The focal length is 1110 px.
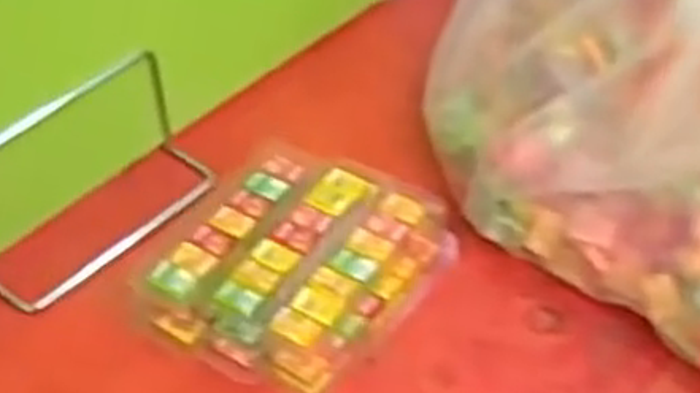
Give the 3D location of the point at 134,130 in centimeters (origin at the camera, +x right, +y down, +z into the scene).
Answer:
(-13.7, -4.2, 70.9)

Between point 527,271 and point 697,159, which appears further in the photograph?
point 527,271

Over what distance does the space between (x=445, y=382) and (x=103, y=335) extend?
0.633ft

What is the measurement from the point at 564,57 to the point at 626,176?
0.111m

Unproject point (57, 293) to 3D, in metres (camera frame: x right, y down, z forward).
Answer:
(-0.169, 0.056, 0.651)

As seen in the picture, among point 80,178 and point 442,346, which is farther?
point 80,178

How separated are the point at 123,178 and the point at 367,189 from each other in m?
0.165

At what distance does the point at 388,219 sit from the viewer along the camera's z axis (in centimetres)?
64.0

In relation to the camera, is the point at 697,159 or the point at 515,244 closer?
the point at 697,159

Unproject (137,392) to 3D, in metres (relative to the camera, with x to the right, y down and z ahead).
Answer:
(-0.114, 0.105, 0.604)

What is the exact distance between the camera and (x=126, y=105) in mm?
695

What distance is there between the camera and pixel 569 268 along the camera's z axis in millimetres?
629

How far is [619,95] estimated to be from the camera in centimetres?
62.7

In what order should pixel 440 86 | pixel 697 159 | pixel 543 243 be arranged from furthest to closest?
pixel 440 86
pixel 543 243
pixel 697 159

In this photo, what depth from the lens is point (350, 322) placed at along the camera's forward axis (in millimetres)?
609

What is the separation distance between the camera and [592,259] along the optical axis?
2.005 ft

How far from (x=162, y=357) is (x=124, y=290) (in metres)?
0.054

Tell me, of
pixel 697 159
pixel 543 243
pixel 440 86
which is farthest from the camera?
pixel 440 86

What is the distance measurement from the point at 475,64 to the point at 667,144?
0.543 feet

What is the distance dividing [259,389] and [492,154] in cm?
19.4

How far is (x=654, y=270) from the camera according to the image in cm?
59.3

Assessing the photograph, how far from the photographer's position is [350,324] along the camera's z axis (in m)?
0.609

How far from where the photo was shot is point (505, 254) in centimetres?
65.1
